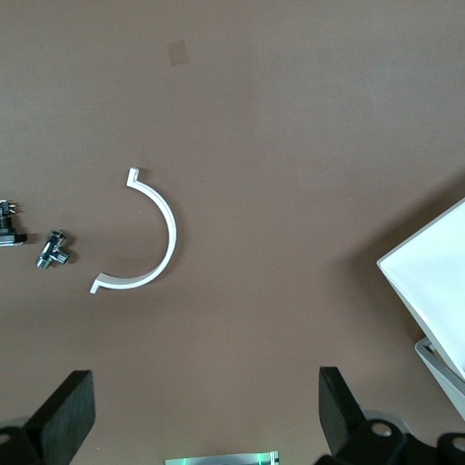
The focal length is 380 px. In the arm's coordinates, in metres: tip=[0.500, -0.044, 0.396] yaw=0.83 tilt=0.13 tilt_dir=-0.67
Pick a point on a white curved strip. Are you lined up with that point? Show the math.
White curved strip: at (172, 232)
Spot straight below the gripper: (222, 215)
Error right in the image ≈ -0.072 m
Error up in the image ≈ -0.021 m
Image right, in the arm's axes = (cos(yaw), sin(yaw)) = (cos(0.83), sin(0.83)) = (0.675, 0.738)
Image up, in the arm's axes = (-sin(yaw), cos(yaw)) = (-0.738, 0.675)
Move = error right × image right + error up × image up = -0.072 × (0.675, 0.738) + (-0.021) × (-0.738, 0.675) = (-0.033, -0.067) m
Goal = tip + move = (0.500, -0.044) + (-0.033, -0.067) = (0.467, -0.111) m
Length of the move = √((-0.033)² + (-0.067)²) = 0.075 m
Lined up (within 0.02 m)? 0.075 ≥ 0.02, so no
